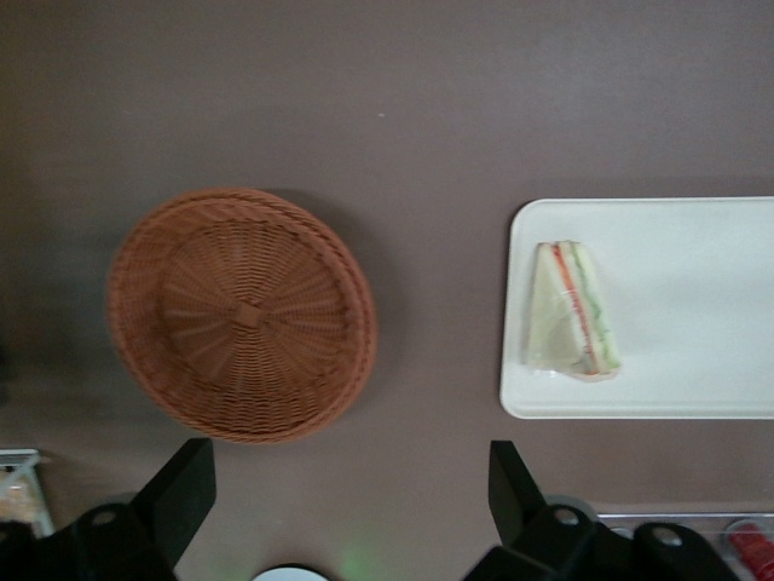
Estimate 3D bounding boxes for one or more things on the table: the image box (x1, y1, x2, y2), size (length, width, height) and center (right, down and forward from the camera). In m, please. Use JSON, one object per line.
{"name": "brown wicker basket", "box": [108, 189, 376, 443], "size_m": [0.282, 0.281, 0.061], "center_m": [-0.156, 0.030, 0.526]}

